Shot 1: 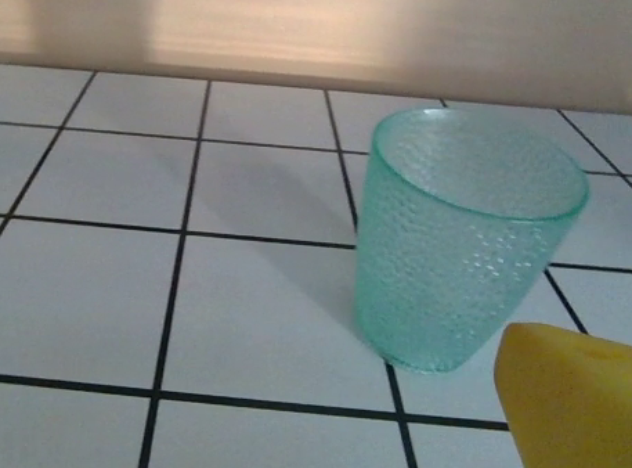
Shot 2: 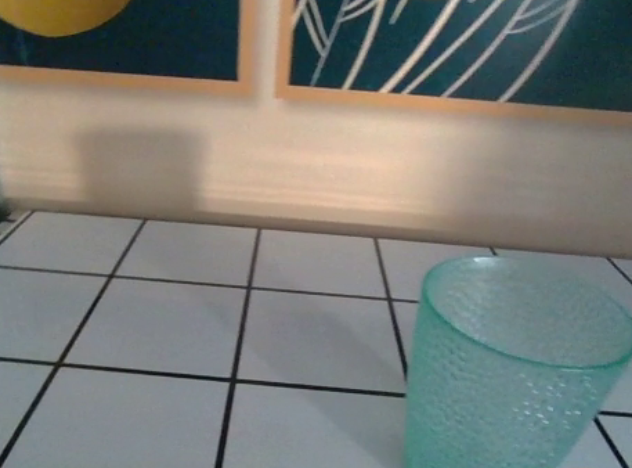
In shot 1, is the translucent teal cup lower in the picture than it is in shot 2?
no
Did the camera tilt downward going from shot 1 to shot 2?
no
